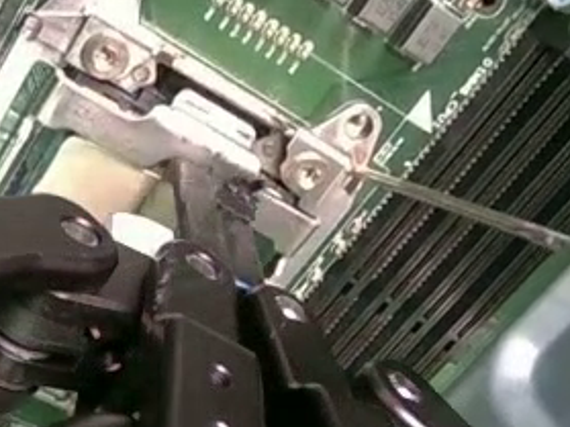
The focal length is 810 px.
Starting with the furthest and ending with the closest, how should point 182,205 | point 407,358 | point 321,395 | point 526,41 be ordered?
1. point 407,358
2. point 526,41
3. point 182,205
4. point 321,395

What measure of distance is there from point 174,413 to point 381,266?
10.7 centimetres

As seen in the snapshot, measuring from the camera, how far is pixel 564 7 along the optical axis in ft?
0.52

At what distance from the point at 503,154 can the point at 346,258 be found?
3.8 centimetres

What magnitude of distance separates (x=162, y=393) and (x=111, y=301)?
0.094 ft

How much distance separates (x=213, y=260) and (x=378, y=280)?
2.58 inches

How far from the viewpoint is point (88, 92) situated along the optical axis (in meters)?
0.14

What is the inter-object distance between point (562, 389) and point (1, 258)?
136 millimetres

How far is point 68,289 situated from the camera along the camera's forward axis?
104 millimetres

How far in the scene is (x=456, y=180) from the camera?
0.581 ft

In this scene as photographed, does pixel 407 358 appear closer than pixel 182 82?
No

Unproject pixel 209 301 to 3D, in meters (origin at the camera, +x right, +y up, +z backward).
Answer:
(-0.011, -0.012, -0.113)

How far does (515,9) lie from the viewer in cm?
16.4

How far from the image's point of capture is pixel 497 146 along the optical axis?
174 millimetres

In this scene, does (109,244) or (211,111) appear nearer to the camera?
(109,244)

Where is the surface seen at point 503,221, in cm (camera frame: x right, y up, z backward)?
(3.2, -0.1, -12.9)

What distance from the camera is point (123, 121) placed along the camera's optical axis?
151mm

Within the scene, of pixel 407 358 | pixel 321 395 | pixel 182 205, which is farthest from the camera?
pixel 407 358

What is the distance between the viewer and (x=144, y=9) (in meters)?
0.15

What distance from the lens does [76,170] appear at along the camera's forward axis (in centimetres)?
15.2

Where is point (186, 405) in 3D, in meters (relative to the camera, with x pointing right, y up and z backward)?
(-0.010, -0.020, -0.083)

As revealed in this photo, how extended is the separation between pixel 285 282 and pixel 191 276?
64 millimetres

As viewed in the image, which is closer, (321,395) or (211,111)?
(321,395)
